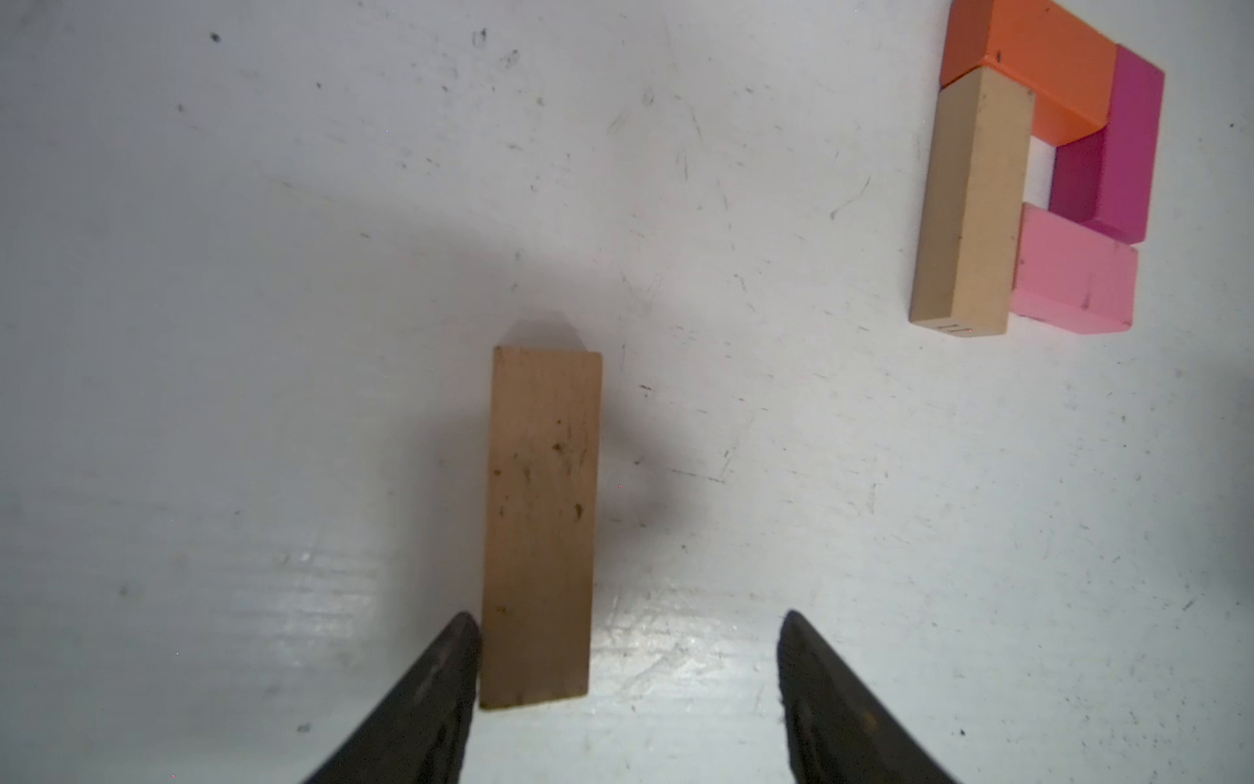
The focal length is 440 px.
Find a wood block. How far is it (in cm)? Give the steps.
Location: (546, 385)
Edges: (486, 527), (593, 531)
Size in pixels = √((593 − 486)² + (531 − 527)²) = 107 px
Physical size ≈ 2.3 cm
Distance from the camera = focal length × physical size ÷ size in pixels = 440 × 2.3 ÷ 107 = 9.5 cm
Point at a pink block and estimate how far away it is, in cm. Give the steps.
Location: (1104, 167)
Edges: (1096, 230), (1120, 45)
Size in pixels = √((1120 − 1096)² + (230 − 45)²) = 187 px
Physical size ≈ 6.1 cm
Distance from the camera = focal length × physical size ÷ size in pixels = 440 × 6.1 ÷ 187 = 14.4 cm
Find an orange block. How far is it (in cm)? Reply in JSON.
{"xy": [1029, 39], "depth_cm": 14.0}
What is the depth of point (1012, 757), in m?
0.162
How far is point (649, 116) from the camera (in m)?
0.119
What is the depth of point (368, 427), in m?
0.100
